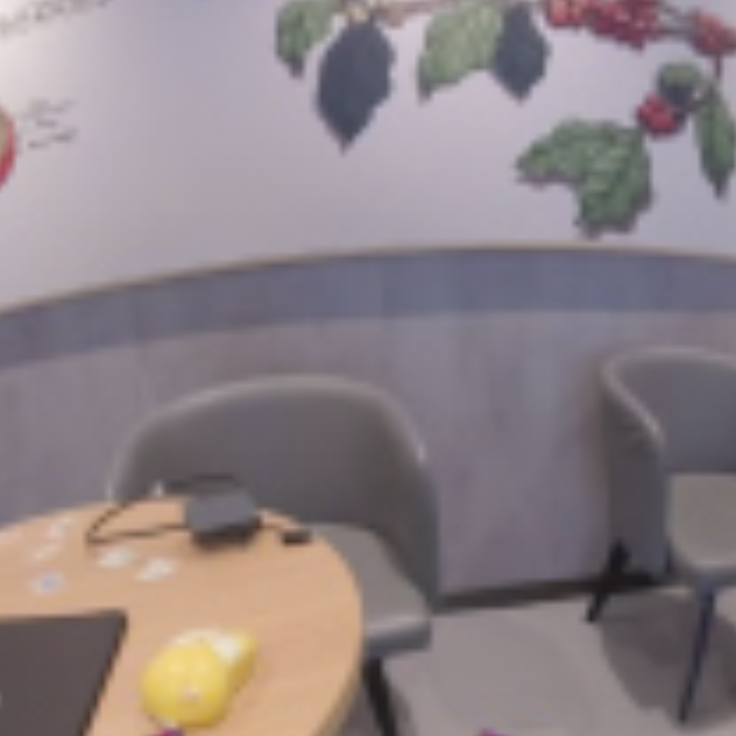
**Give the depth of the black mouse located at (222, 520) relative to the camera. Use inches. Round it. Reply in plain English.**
The black mouse located at (222, 520) sits 23in from the camera.

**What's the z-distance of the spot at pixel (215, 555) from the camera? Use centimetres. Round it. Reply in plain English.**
The depth of the spot at pixel (215, 555) is 57cm.

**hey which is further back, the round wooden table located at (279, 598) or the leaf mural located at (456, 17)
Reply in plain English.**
From the camera's viewpoint, the farther of the round wooden table located at (279, 598) and the leaf mural located at (456, 17) is the leaf mural.

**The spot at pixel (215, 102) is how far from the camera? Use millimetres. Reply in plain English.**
The spot at pixel (215, 102) is at a depth of 1379mm.

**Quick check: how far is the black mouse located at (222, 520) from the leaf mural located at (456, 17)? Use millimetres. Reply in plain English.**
In the real scene, the black mouse located at (222, 520) and the leaf mural located at (456, 17) are separated by 1348mm, point to point.

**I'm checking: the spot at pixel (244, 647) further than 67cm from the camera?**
No.

